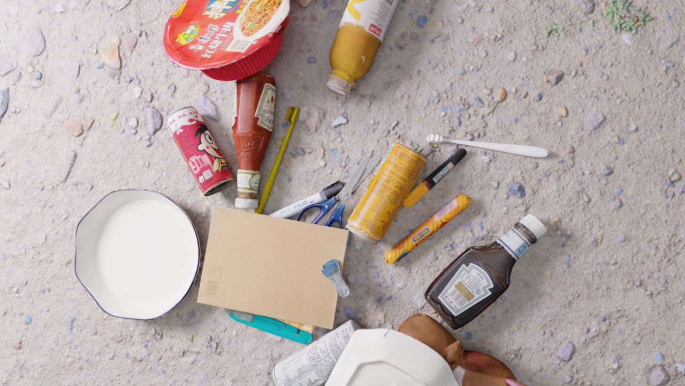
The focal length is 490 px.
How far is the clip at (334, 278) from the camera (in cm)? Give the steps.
Edge pixels: (328, 261), (343, 297)
True size parallel to the image plane ≈ 5.7 cm
Apparent size = sqrt((343 - 328)^2 + (297 - 261)^2) = 39 px
Depth = focal length * true size / apparent size = 490 * 5.7 / 39 = 71.6 cm
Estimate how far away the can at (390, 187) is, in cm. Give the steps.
Edge pixels: (412, 149), (359, 237)
True size parallel to the image plane ≈ 15.1 cm
Apparent size = sqrt((412 - 359)^2 + (237 - 149)^2) = 103 px
Depth = focal length * true size / apparent size = 490 * 15.1 / 103 = 71.8 cm
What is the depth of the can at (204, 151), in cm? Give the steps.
Edge pixels: (177, 109), (221, 190)
True size parallel to the image plane ≈ 14.3 cm
Apparent size = sqrt((221 - 177)^2 + (190 - 109)^2) = 92 px
Depth = focal length * true size / apparent size = 490 * 14.3 / 92 = 76.2 cm
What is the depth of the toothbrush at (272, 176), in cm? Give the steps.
Edge pixels: (295, 107), (256, 213)
True size parallel to the image plane ≈ 17.5 cm
Apparent size = sqrt((295 - 256)^2 + (213 - 107)^2) = 113 px
Depth = focal length * true size / apparent size = 490 * 17.5 / 113 = 75.9 cm
